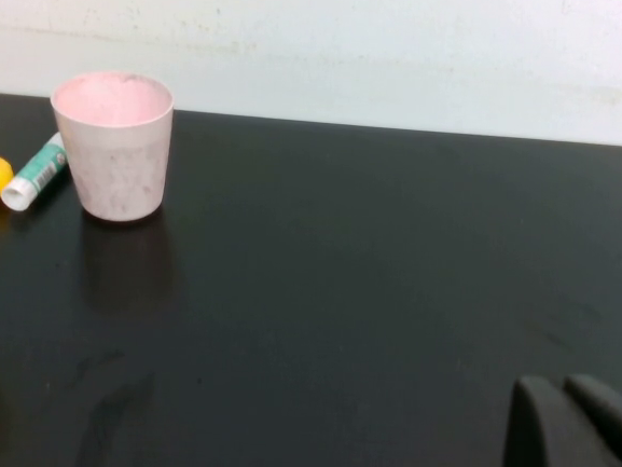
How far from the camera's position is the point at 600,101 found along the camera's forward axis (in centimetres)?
66.1

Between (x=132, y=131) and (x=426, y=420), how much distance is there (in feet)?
0.84

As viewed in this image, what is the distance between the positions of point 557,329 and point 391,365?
127 millimetres

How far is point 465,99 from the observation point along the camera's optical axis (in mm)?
652

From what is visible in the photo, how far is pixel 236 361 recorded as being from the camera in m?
0.39

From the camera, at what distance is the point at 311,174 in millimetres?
555

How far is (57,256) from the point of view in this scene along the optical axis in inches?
17.09

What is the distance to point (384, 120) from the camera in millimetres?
658

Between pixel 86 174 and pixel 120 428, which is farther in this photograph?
pixel 86 174

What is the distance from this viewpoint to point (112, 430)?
13.30 inches

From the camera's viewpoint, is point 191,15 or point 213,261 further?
point 191,15

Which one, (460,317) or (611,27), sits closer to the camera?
(460,317)

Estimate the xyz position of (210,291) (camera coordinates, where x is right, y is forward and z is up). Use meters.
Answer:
(-0.066, 0.427, -0.039)

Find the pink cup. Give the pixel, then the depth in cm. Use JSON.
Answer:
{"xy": [114, 143], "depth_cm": 42.9}

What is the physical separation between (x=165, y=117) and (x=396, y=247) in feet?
0.63

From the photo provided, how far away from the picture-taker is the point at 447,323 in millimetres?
437

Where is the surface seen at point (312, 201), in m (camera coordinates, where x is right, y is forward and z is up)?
(0.001, 0.524, 0.026)

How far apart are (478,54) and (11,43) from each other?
1.414ft
